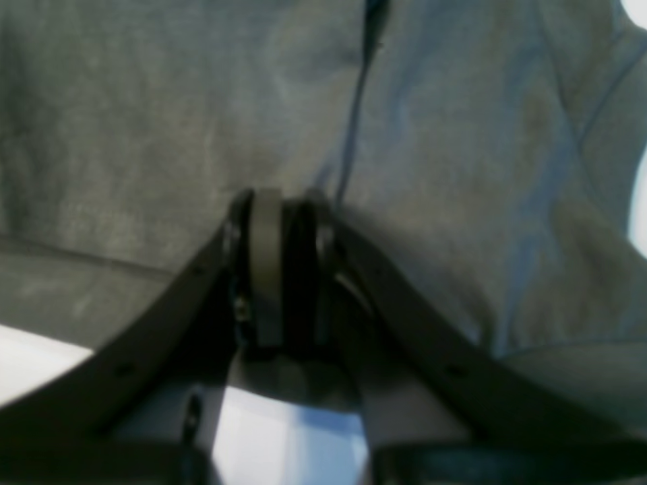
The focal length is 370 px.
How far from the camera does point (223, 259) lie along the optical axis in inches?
3.33

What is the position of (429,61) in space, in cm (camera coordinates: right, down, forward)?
(3.8, -6.6, 14.0)

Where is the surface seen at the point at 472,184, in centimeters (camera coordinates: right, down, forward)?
(4.9, -1.9, 12.8)

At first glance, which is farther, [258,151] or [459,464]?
[258,151]

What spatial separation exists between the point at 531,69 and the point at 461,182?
0.177ft

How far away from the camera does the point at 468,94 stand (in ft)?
0.45

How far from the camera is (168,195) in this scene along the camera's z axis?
0.411ft

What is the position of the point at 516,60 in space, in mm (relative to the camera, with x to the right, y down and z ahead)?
(70, -66, 142)

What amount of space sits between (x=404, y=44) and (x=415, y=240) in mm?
73

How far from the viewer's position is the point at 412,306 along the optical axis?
2.89 inches

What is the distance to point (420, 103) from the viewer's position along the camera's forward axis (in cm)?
13.7

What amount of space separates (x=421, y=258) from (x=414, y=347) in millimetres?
61

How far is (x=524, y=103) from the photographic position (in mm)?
139

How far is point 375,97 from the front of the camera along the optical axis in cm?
13.4

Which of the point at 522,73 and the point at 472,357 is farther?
the point at 522,73

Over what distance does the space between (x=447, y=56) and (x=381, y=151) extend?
1.84 inches

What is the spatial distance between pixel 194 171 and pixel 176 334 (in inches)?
3.19

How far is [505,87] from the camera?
13.9 cm

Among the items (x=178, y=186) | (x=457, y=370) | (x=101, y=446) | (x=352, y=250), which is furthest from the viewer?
(x=178, y=186)

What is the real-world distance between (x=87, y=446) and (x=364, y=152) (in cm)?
11.4

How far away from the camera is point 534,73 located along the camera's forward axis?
141mm

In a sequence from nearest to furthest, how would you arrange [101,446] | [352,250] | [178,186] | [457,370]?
[101,446]
[457,370]
[352,250]
[178,186]

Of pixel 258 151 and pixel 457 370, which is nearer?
pixel 457 370
